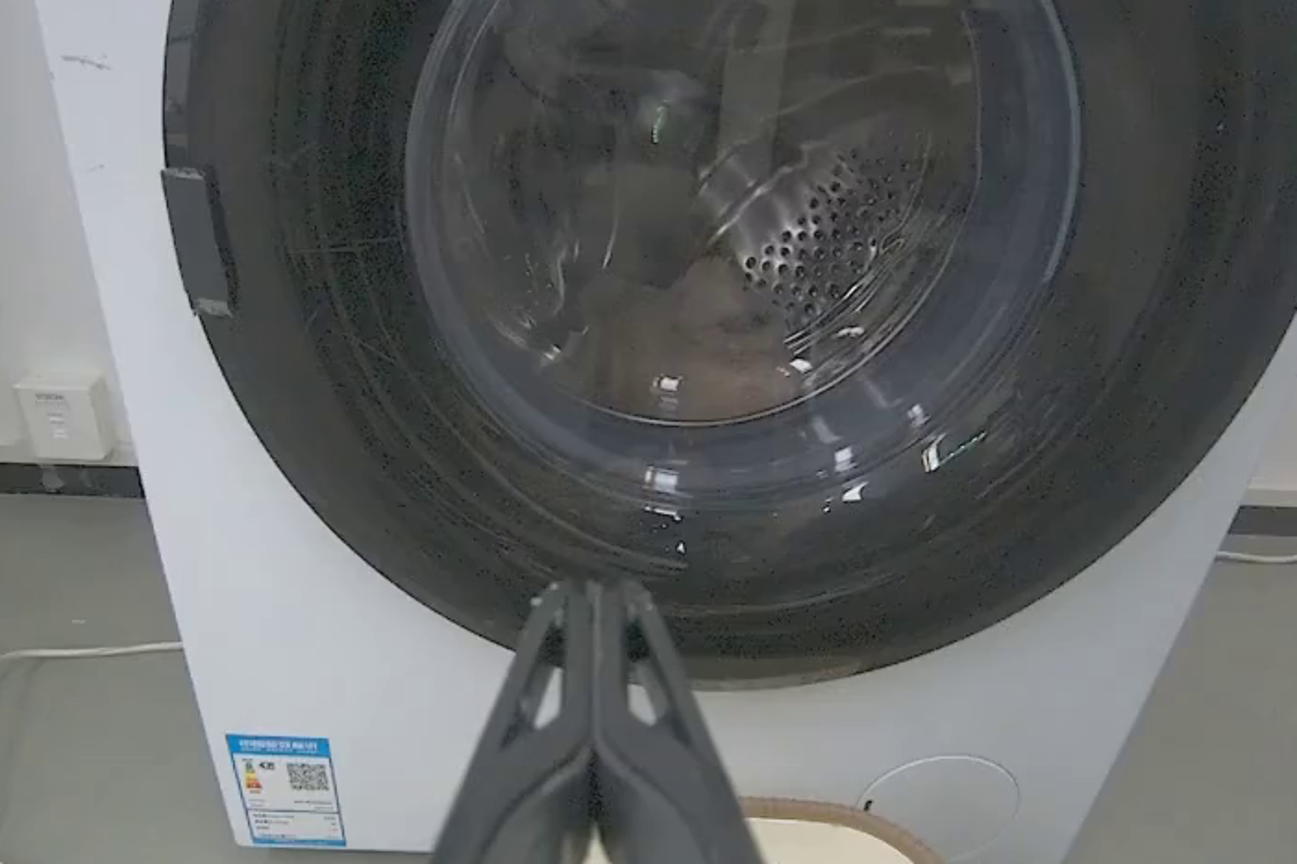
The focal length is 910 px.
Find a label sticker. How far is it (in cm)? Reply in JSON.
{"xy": [287, 789], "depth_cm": 62.2}
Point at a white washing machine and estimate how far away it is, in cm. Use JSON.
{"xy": [724, 252], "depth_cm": 46.8}
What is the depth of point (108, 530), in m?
1.067
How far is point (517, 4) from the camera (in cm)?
39.0
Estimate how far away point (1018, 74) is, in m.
0.402
